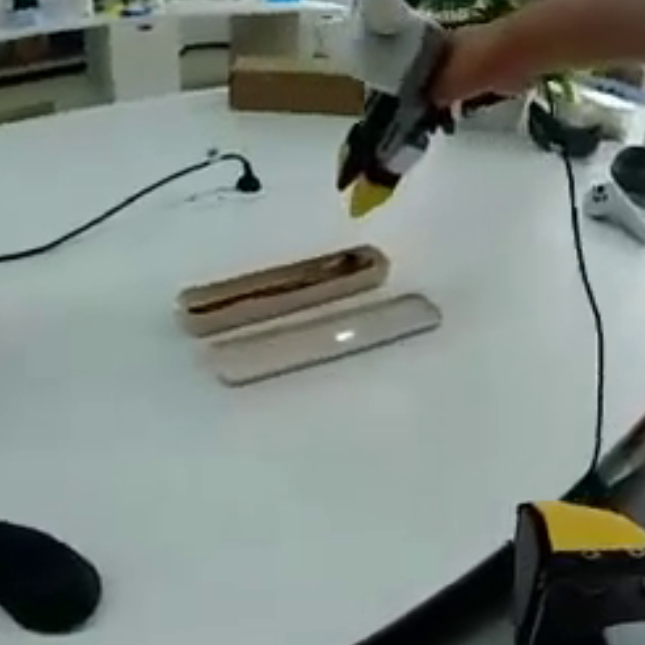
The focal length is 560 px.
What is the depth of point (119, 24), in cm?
265.3
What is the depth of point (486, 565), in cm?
32.3
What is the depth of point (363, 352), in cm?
51.8
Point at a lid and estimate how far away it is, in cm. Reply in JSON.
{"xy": [321, 336], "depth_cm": 53.5}
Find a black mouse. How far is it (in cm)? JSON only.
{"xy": [40, 575], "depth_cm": 28.1}
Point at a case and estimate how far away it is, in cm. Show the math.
Position in the image: (281, 289)
Edge pixels: (183, 316), (389, 264)
Size in pixels = √((389 - 183)² + (316 - 264)²) = 212 px
Physical size ≈ 23.1 cm
Distance from the camera = focal length · physical size / size in pixels = 560 · 23.1 / 212 = 61.0 cm
